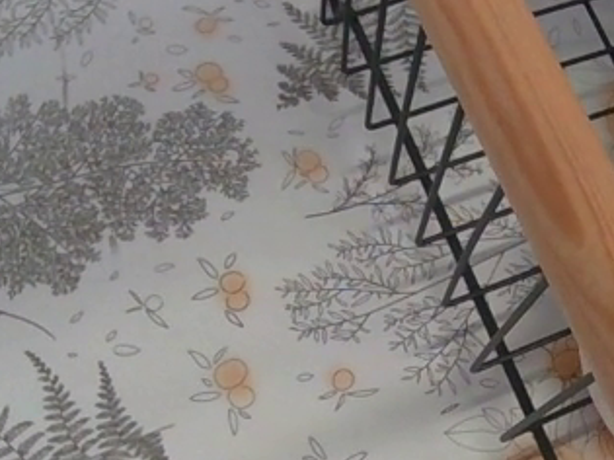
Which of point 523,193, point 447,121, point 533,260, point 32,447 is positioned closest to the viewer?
point 523,193

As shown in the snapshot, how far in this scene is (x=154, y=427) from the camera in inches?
12.48

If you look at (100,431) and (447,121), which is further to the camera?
(447,121)

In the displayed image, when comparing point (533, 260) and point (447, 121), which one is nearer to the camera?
point (533, 260)

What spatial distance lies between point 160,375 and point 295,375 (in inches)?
2.01

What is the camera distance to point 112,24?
38.6 cm

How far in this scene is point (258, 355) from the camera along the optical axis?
1.075 ft

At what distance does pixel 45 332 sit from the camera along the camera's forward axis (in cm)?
33.2

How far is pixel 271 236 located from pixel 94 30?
0.409 feet

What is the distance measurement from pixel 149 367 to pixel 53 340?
38 millimetres

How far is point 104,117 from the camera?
36.8 cm

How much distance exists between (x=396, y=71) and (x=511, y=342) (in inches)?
5.16

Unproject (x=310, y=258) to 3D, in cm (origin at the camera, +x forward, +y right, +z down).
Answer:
(34.3, 0.2, 1.2)

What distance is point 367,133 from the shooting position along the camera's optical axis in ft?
1.20

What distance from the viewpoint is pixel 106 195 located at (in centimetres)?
35.4

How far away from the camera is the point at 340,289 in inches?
13.30

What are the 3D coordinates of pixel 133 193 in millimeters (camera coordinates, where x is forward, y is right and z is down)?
(354, -70, -14)

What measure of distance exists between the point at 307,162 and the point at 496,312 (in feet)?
0.33

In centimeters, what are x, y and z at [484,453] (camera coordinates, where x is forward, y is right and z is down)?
(31.2, 6.8, 8.5)

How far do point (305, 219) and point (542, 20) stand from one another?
148mm

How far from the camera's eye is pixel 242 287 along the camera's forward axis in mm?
338

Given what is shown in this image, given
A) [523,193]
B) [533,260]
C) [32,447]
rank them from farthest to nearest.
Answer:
[533,260] > [32,447] > [523,193]

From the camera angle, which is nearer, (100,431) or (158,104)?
(100,431)
